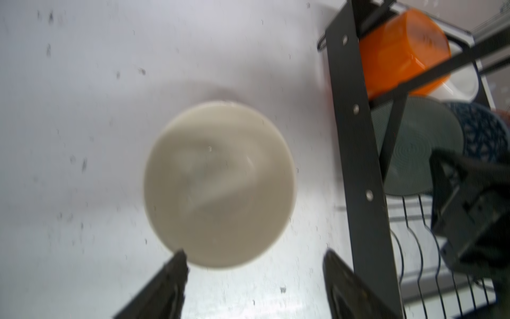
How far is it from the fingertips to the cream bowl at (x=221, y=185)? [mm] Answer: 108mm
